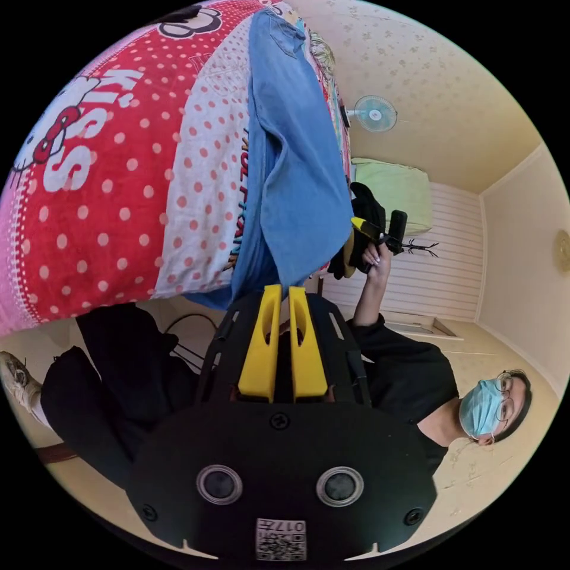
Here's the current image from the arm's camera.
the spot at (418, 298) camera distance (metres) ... 2.12
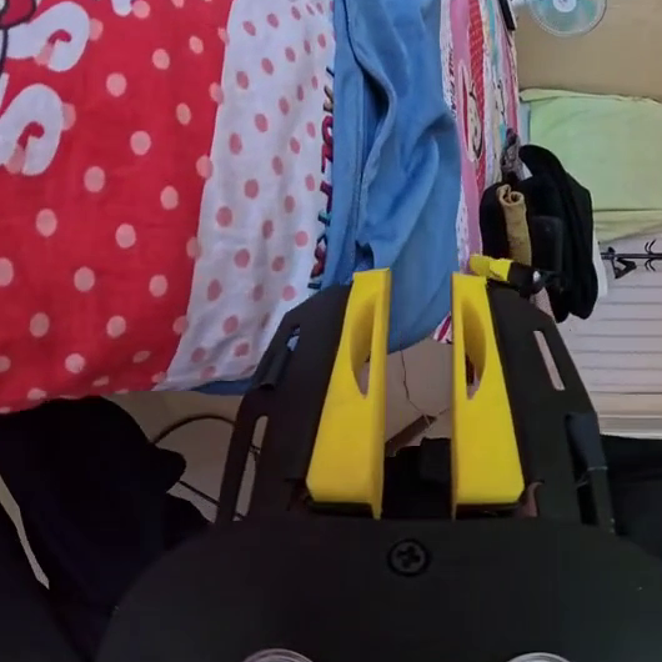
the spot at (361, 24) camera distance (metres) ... 0.21
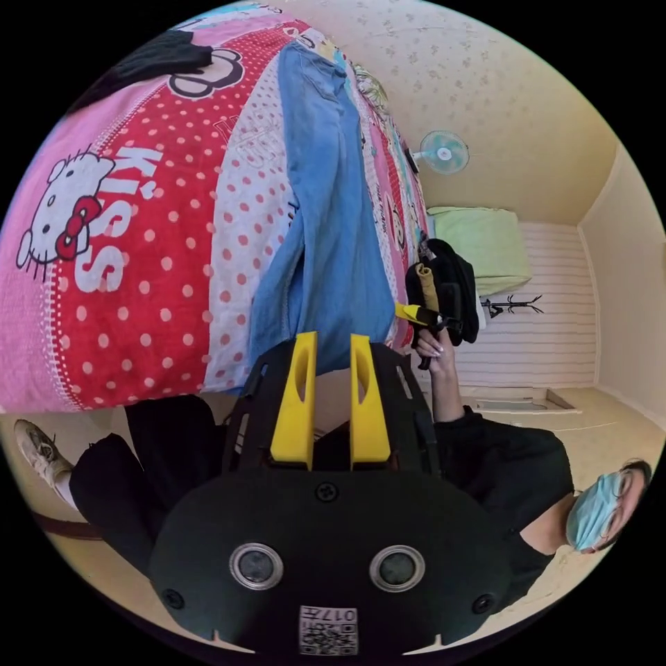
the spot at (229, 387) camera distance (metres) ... 0.18
